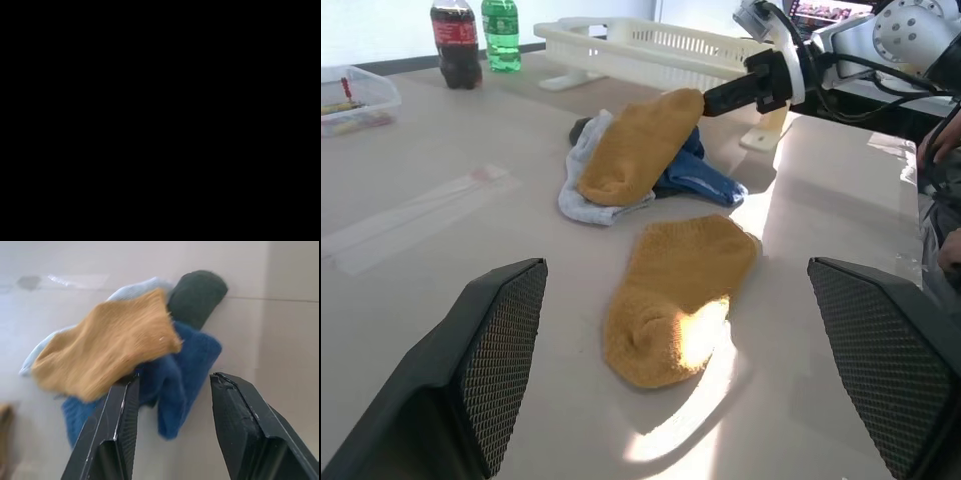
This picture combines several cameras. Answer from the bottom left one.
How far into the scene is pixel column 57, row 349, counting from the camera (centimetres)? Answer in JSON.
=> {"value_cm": 15.0}
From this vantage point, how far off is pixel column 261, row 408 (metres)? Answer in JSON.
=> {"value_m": 0.065}
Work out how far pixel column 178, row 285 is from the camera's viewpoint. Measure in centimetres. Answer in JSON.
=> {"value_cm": 17.5}
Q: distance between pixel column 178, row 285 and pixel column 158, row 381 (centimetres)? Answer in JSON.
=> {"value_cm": 10.4}
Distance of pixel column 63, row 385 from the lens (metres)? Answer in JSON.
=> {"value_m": 0.128}
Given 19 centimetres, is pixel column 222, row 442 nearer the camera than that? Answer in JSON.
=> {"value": true}
